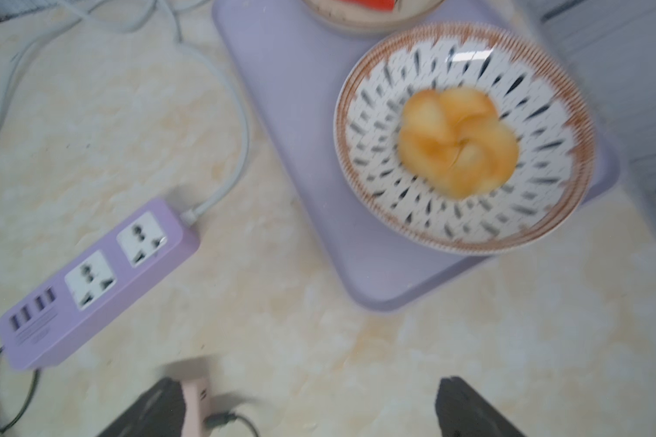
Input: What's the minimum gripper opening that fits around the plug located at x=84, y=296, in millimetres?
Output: About 54 millimetres.
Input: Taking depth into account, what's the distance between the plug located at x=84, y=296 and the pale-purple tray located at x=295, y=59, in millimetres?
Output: I'd say 274 millimetres.
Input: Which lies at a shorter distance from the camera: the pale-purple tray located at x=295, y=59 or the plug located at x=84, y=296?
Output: It's the plug.
